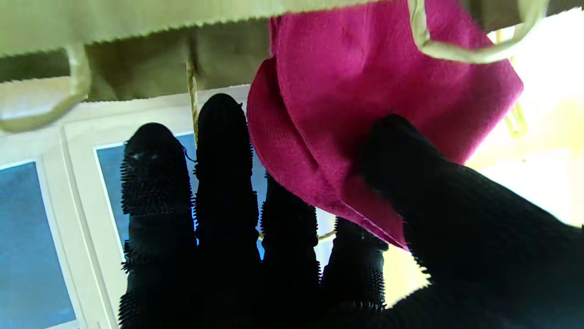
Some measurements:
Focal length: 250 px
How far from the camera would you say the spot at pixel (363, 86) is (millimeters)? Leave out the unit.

98

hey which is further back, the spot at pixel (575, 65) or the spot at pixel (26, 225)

spot at pixel (575, 65)

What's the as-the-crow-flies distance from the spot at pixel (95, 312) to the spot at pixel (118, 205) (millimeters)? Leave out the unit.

133

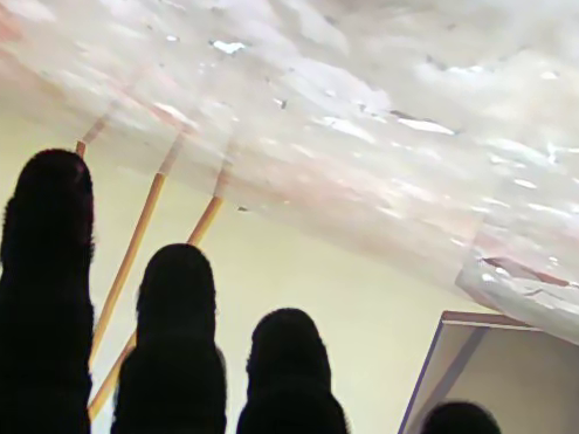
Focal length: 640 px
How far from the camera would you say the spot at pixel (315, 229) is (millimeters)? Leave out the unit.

583

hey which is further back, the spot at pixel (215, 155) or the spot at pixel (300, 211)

spot at pixel (300, 211)

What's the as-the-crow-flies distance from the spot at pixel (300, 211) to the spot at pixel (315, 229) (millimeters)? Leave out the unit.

67

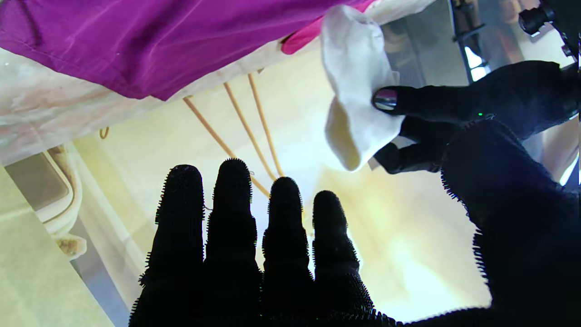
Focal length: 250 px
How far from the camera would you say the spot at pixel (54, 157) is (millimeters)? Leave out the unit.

441

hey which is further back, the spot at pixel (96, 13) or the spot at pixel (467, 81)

spot at pixel (467, 81)

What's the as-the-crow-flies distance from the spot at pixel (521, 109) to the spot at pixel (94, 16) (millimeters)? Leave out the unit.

305

